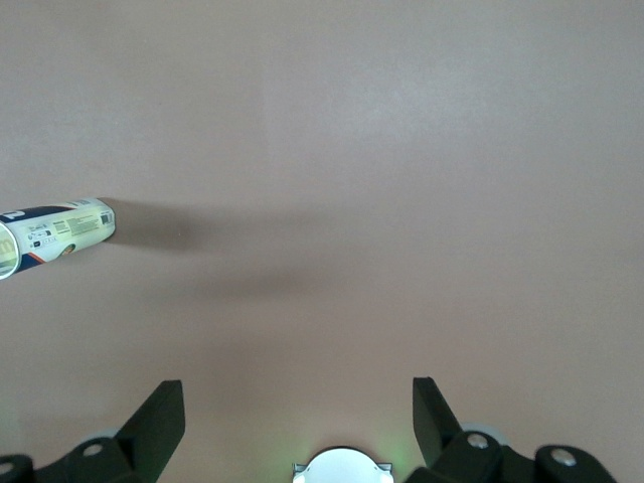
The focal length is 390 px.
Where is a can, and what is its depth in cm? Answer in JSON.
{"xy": [38, 235], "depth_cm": 46.8}
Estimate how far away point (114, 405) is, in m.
0.73
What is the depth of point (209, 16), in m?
0.56
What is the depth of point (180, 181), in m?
0.62
